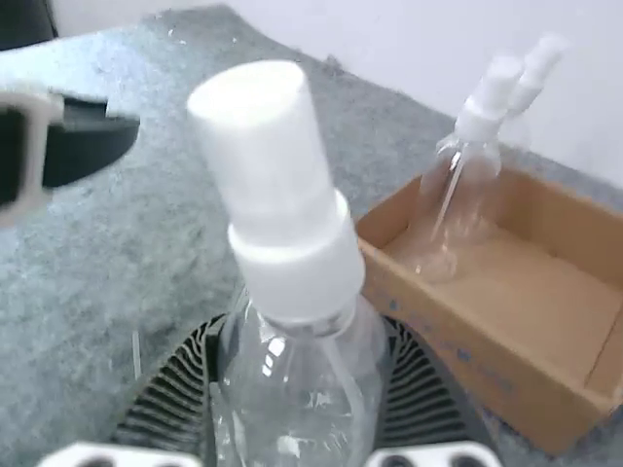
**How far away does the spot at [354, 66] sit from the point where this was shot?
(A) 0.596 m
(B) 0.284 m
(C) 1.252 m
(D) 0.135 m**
A

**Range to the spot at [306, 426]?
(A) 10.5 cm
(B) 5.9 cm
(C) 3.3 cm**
A

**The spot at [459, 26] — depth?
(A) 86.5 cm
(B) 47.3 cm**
B

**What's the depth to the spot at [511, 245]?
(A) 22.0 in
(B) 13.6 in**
B

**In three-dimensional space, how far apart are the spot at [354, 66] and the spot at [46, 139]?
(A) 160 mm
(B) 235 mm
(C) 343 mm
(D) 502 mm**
D

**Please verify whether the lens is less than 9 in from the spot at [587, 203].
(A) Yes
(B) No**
B

